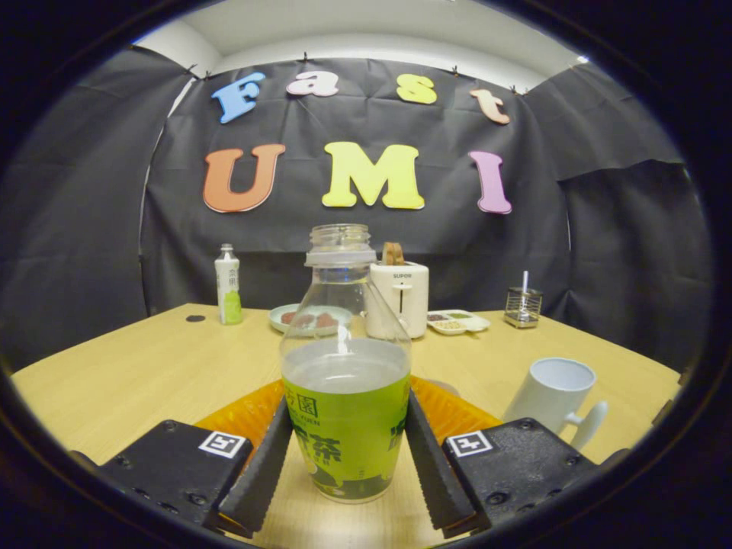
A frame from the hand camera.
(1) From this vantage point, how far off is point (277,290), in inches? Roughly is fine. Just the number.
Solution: 29
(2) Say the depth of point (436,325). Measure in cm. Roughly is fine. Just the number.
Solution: 51
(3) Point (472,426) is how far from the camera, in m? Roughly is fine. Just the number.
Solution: 0.08
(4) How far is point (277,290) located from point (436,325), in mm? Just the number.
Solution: 498
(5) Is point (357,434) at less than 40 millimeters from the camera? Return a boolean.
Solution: false
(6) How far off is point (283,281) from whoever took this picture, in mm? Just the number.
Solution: 744
